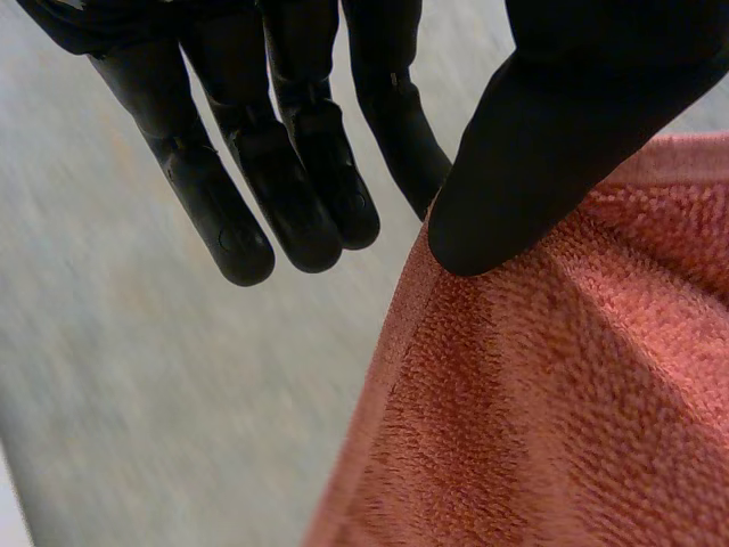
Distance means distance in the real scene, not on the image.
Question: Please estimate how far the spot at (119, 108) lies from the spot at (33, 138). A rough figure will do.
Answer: 0.11 m

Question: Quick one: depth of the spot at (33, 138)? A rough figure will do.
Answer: 0.54 m

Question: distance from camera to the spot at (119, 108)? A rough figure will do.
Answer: 0.56 m

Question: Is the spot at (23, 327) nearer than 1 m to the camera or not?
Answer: Yes

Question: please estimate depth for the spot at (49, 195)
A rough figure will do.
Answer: 0.54 m

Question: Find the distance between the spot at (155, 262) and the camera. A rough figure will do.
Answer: 0.54 m

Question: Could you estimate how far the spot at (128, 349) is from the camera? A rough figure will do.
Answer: 0.52 m

